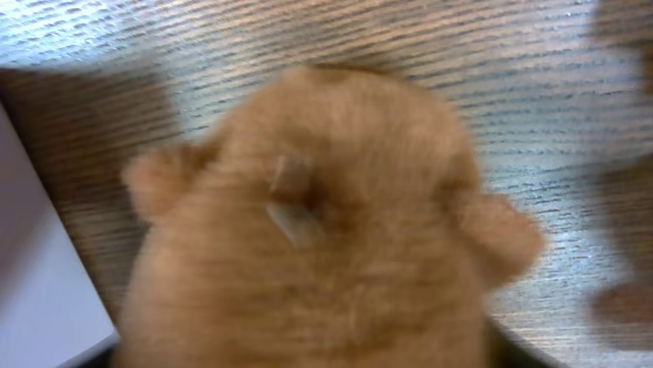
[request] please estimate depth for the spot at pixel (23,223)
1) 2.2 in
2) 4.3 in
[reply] 2)
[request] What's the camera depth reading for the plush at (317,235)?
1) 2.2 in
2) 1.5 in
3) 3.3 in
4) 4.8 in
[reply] 3)
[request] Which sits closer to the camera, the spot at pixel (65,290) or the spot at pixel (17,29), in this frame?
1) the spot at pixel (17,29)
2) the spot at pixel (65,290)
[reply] 1)
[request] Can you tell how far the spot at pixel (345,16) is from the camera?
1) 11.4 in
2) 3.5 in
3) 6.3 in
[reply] 2)
